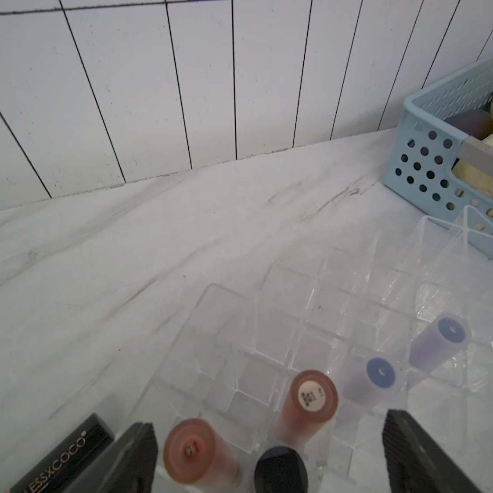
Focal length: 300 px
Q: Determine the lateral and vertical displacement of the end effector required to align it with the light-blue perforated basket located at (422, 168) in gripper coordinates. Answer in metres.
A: Right 0.159 metres and up 0.038 metres.
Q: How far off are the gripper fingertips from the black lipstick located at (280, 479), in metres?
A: 0.025 metres.
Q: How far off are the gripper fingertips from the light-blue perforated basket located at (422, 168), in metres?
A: 0.276 metres.
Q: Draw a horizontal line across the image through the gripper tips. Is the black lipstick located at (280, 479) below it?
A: Yes.
